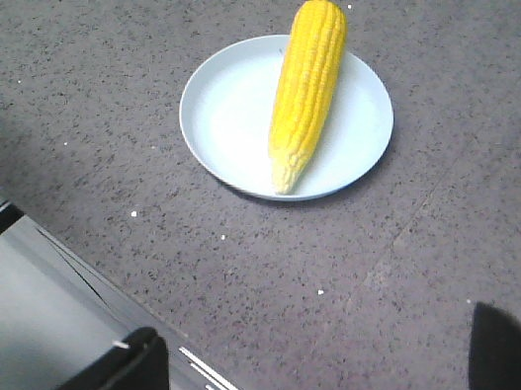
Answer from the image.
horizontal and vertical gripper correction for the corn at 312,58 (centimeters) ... left by 0.6, up by 5.9
